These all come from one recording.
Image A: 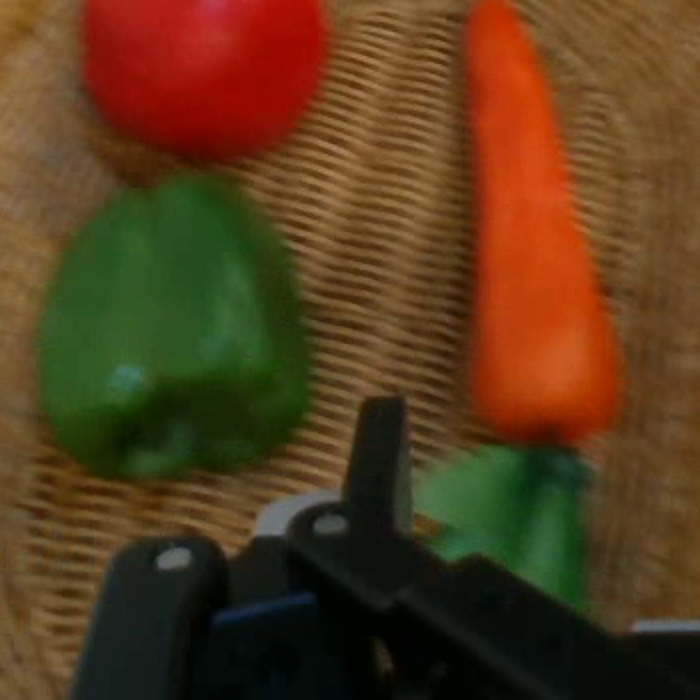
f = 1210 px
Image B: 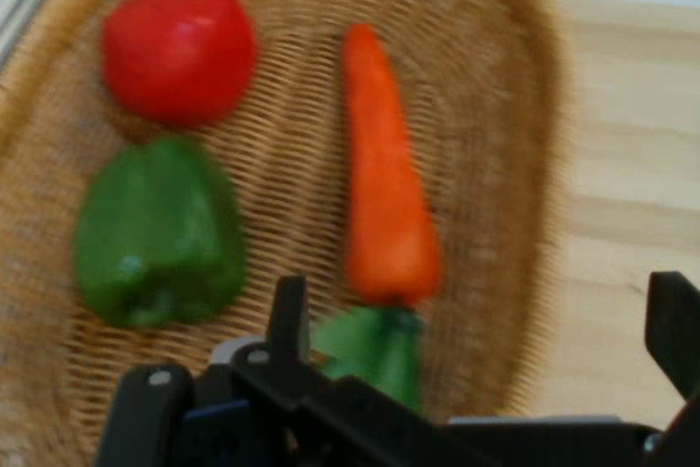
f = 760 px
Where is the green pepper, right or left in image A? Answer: left
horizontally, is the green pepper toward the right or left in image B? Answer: left
